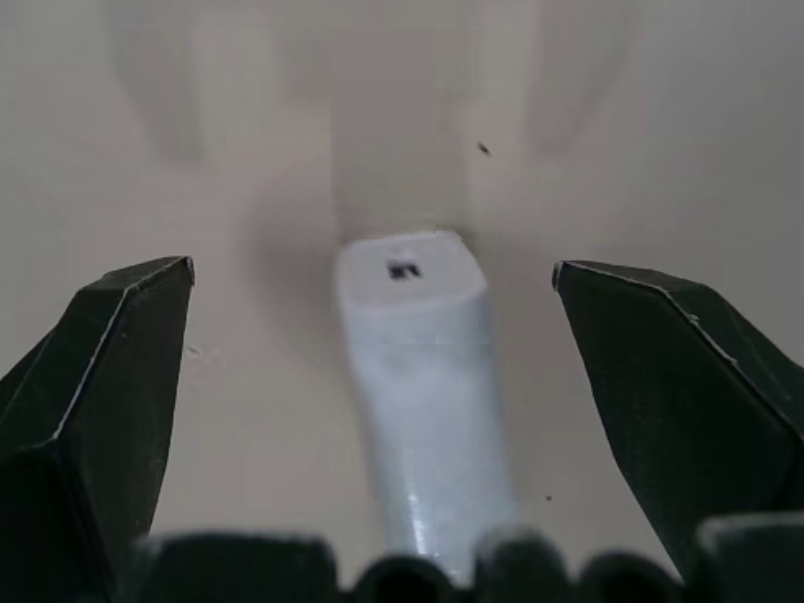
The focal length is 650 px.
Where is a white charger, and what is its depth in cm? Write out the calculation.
Pixel: (413, 290)
Edges: (365, 419), (498, 399)
Size in pixels = √((498 − 365)² + (419 − 399)²) = 134 px
Actual size ≈ 2.4 cm
Distance = focal length × actual size ÷ size in pixels = 650 × 2.4 ÷ 134 = 11.6 cm
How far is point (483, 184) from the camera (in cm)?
13.5
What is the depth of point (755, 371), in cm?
6.6
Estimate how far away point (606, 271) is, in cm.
9.2
